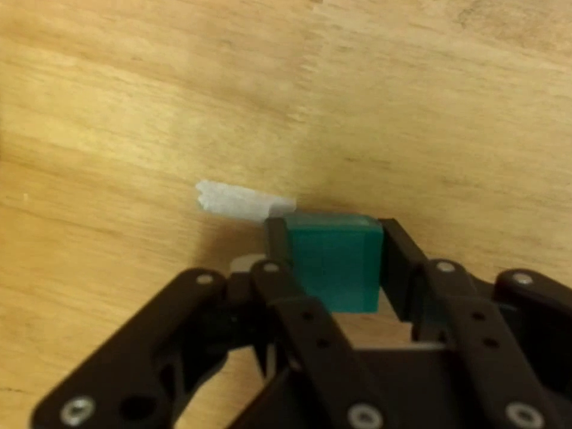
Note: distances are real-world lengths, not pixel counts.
1. How far is the spot at pixel x=1, y=94 away from the spot at pixel x=92, y=270?
Around 8.0 cm.
2. Of the two, the spot at pixel x=124, y=338 and the spot at pixel x=278, y=106, which one is farther back?
That's the spot at pixel x=278, y=106.
3. How far does the camera sit from the green block at pixel x=335, y=272?
15.7 cm or so.
4. distance the green block at pixel x=335, y=272 and the spot at pixel x=124, y=338
approx 8.3 cm
5. How far from the camera would you say the spot at pixel x=528, y=163 is?
Maybe 17.2 cm.
6. How far does the spot at pixel x=278, y=106 sit from the spot at pixel x=17, y=238?
~12.3 cm
